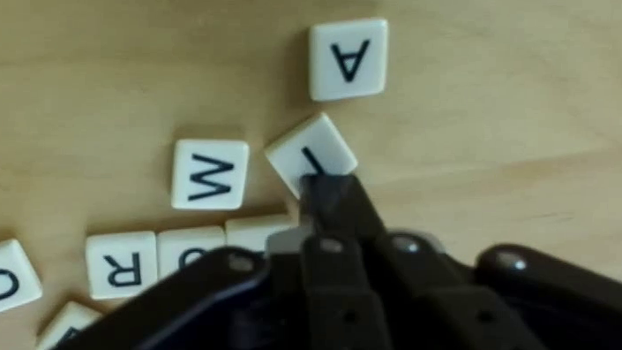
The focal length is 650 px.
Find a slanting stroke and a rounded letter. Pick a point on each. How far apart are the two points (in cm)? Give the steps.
Slanting stroke: pixel (306, 152), depth ≈ 16.6 cm
Rounded letter: pixel (184, 243), depth ≈ 17.2 cm
Offset in the image plane ≈ 4.0 cm
Depth offset = 17.2 − 16.6 = 0.6 cm
Distance = √(offset in the image plane² + depth offset²) = √(4.0² + 0.6²) = 4.0 cm
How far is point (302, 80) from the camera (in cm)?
16.1
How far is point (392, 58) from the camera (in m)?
0.16
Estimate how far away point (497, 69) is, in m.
0.17
